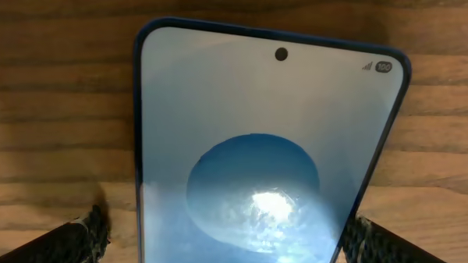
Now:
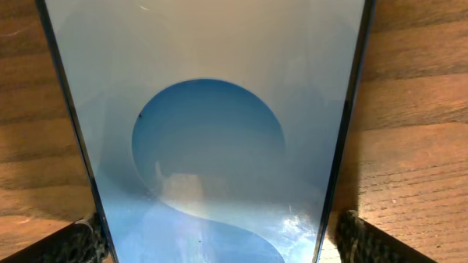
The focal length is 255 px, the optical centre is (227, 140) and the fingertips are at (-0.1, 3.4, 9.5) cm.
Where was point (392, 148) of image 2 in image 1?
[391, 202]
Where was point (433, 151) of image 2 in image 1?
[420, 207]
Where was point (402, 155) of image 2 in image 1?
[397, 208]
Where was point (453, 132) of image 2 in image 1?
[437, 194]
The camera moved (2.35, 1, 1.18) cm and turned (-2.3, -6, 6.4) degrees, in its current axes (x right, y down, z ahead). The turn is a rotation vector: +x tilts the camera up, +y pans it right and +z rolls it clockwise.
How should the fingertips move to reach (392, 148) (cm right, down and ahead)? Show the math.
Match in image 1: (391, 202)
Lens distortion: small
Without the rotation = (391, 202) rotated by (2.3, 6, -6.4) degrees = (436, 174)
Shift in x = 436 − 392 = 44 px
Pixels from centre = 436 − 227 = 209 px
Depth = (focal length × move right − pixels from centre × move ahead) / shift = (255 × 2.35 − 209 × 1.18) / 44 = (599.25 − 246.62) / 44 = 352.63 / 44 = 8.0 cm
Right of the camera = (x − centre x) × depth / focal length = (392 − 227) × 8.0 / 255 = 5.2 cm
Down from the camera = (y − centre y) × depth / focal length = (148 − 140) × 8.0 / 255 = 0.3 cm
From the fingertips = (right, down, depth) − fingertips = (5.2, 0.3, 8.0) − (-0.1, 3.4, 9.5) = (5.3, -3.1, -1.5) cm
If I closed now, would that point be between the fingertips? no
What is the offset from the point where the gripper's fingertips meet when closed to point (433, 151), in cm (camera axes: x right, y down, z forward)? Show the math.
Match in image 1: (420, 207)
Lens distortion: small
Without the rotation = (420, 207) rotated by (2.3, 6, -6.4) degrees = (470, 177)
Shift in x = 470 − 433 = 37 px
Pixels from centre = 470 − 227 = 243 px
Depth = (focal length × move right − pixels from centre × move ahead) / shift = (255 × 2.35 − 243 × 1.18) / 37 = (599.25 − 286.74) / 37 = 312.51 / 37 = 8.4 cm
Right of the camera = (x − centre x) × depth / focal length = (433 − 227) × 8.4 / 255 = 6.8 cm
Down from the camera = (y − centre y) × depth / focal length = (151 − 140) × 8.4 / 255 = 0.4 cm
From the fingertips = (right, down, depth) − fingertips = (6.8, 0.4, 8.4) − (-0.1, 3.4, 9.5) = (6.9, -3.0, -1.1) cm
If I closed now, would that point be between the fingertips? no
